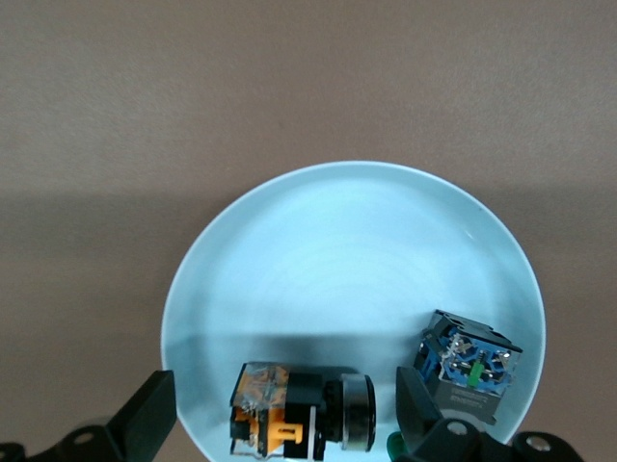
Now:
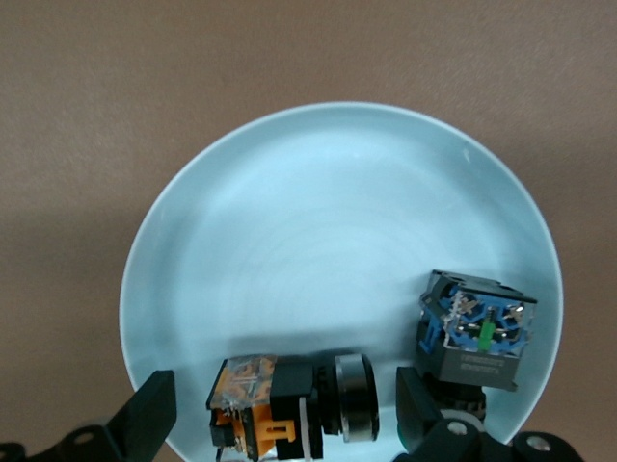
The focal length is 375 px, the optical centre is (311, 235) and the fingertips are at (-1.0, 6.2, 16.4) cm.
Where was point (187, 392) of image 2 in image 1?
[207, 386]
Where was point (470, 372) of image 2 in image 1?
[458, 404]
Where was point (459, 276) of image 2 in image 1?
[458, 319]
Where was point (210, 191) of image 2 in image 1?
[255, 217]
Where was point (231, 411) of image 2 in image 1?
[250, 410]
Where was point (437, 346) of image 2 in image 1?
[432, 377]
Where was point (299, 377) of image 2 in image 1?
[310, 388]
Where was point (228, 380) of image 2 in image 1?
[248, 383]
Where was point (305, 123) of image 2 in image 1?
[345, 173]
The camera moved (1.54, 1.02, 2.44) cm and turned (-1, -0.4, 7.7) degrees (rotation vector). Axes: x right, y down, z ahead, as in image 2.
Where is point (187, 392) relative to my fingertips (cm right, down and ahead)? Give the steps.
Same point in image 1: (207, 386)
Lens distortion: small
Corrected for the turn = (207, 386) rotated by (1, 0.4, -7.7) degrees = (231, 390)
Parallax in x = 231 - 187 = 44 px
Pixels from centre = 231 - 311 = -80 px
Depth = (focal length * move right - pixels from centre * move ahead) / parallax = (375 * 1.54 - (-80) * 2.44) / 44 = (577.5 - (-195.2)) / 44 = 772.7 / 44 = 17.6 cm
Right of the camera ~ -5.9 cm
Down from the camera ~ 7.5 cm
Offset = (right, down, depth) - fingertips = (-5.9, 7.5, 17.6) - (-1.0, 6.2, 16.4) = (-4.9, 1.3, 1.2) cm
Between the fingers? maybe
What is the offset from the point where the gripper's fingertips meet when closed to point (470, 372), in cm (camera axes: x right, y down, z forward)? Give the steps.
Same point in image 1: (458, 404)
Lens distortion: small
Corrected for the turn = (458, 404) rotated by (1, 0.4, -7.7) degrees = (481, 375)
Parallax in x = 481 - 470 = 11 px
Pixels from centre = 481 - 311 = 170 px
Depth = (focal length * move right - pixels from centre * move ahead) / parallax = (375 * 1.54 - 170 * 2.44) / 11 = (577.5 - 414.8) / 11 = 162.7 / 11 = 14.8 cm
Right of the camera ~ 6.4 cm
Down from the camera ~ 5.5 cm
Offset = (right, down, depth) - fingertips = (6.4, 5.5, 14.8) - (-1.0, 6.2, 16.4) = (7.4, -0.7, -1.6) cm
Between the fingers? no
